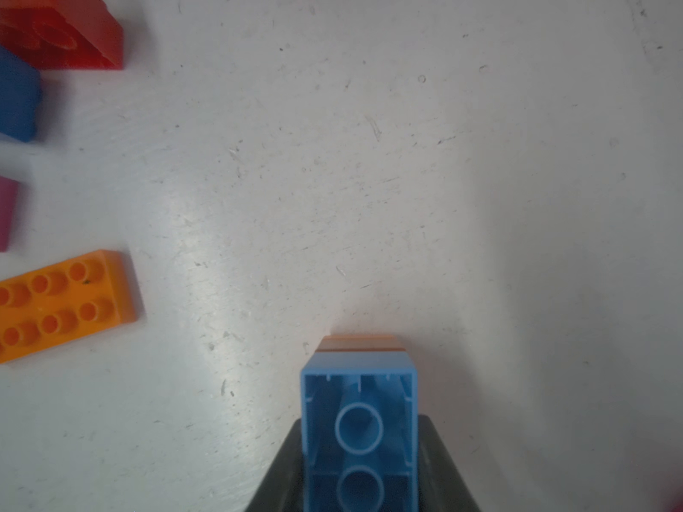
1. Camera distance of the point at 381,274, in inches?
5.2 in
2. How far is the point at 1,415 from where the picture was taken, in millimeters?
123 mm
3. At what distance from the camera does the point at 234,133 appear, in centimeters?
13.6 cm
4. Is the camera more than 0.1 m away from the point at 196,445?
yes
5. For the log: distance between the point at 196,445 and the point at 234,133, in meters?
0.133 m
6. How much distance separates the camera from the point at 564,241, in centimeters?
13.3 cm
